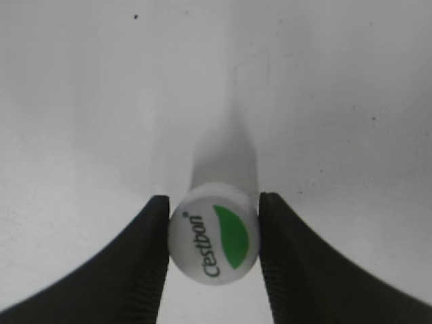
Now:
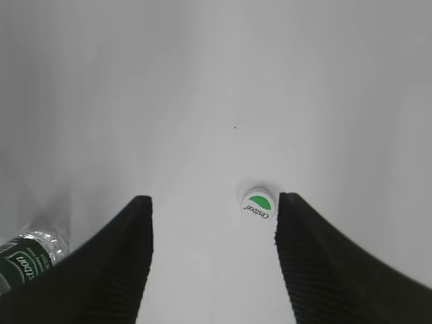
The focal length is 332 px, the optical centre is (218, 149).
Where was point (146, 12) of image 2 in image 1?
out of view
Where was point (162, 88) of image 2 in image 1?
out of view
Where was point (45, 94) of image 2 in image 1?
out of view
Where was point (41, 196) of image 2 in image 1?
out of view
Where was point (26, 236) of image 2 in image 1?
out of view
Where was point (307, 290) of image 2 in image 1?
on the gripper
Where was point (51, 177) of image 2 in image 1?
out of view
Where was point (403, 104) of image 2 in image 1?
out of view
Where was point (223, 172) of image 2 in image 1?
[116, 115]
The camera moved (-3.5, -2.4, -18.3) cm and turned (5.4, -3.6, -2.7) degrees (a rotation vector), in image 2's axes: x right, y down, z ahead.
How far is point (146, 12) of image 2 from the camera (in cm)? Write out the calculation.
In image 1: out of view, so can't triangulate
Depth by eye ~ 30.5 cm
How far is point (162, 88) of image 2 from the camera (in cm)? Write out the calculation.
In image 1: out of view, so can't triangulate
Depth by eye ~ 31.3 cm
